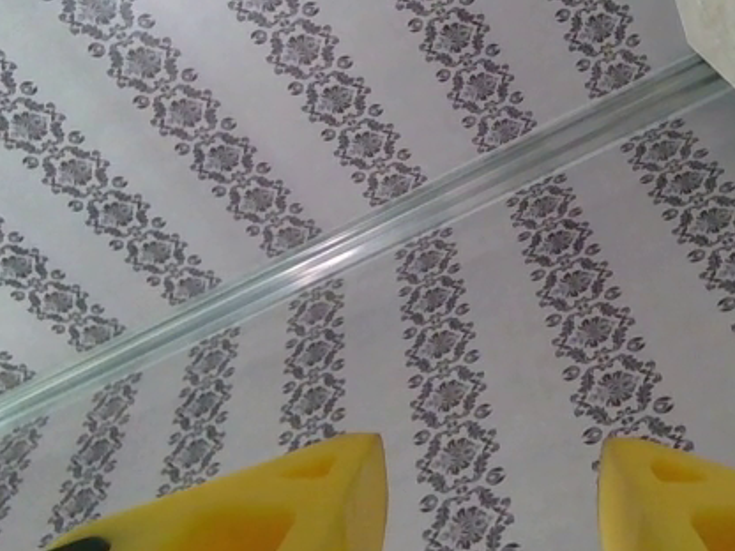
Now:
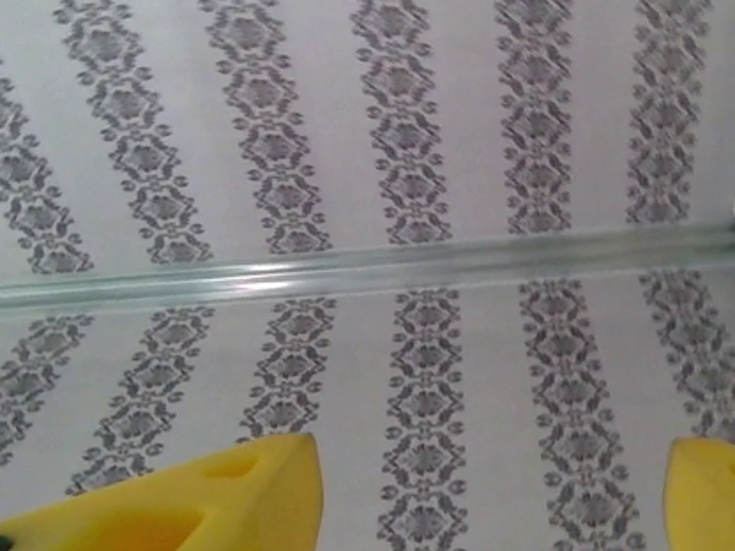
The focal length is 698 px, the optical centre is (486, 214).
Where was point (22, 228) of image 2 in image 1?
[49, 316]
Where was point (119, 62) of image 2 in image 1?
[50, 136]
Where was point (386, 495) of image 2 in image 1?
[419, 440]
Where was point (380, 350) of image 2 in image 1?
[390, 309]
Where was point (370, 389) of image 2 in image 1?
[387, 346]
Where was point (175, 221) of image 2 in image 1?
[173, 260]
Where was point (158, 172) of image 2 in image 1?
[134, 222]
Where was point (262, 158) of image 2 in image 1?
[217, 172]
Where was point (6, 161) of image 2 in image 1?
[5, 263]
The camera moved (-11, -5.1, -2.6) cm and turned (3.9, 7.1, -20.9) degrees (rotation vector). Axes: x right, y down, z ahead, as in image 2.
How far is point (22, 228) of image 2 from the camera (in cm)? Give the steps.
Match in image 1: (49, 316)
Lens distortion: small
Corrected for the turn = (49, 316) rotated by (-3.9, -7.1, 20.9) degrees = (-101, 179)
Shift in x = -101 - 22 = -123 px
Pixels from centre = -101 - 486 = -587 px
Depth = (focal length · move right - pixels from centre · move ahead) / shift = (698 · (-11) - (-587) · (-2.6)) / (-123) = (-7678 - 1526.2) / (-123) = -9204.2 / (-123) = 74.8 cm
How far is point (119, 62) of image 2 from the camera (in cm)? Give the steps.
Match in image 1: (50, 136)
Lens distortion: small
Corrected for the turn = (50, 136) rotated by (-3.9, -7.1, 20.9) degrees = (-18, 1)
Shift in x = -18 - 119 = -137 px
Pixels from centre = -18 - 486 = -504 px
Depth = (focal length · move right - pixels from centre · move ahead) / shift = (698 · (-11) - (-504) · (-2.6)) / (-137) = (-7678 - 1310.4) / (-137) = -8988.4 / (-137) = 65.6 cm
